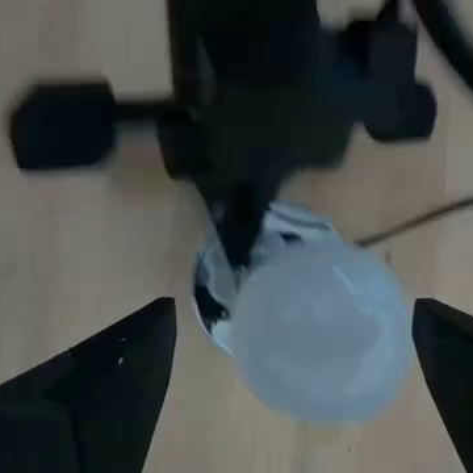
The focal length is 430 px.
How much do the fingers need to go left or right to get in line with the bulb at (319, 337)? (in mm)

11 mm right, approximately.

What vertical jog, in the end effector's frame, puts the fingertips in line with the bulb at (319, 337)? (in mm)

You'd move 24 mm down.

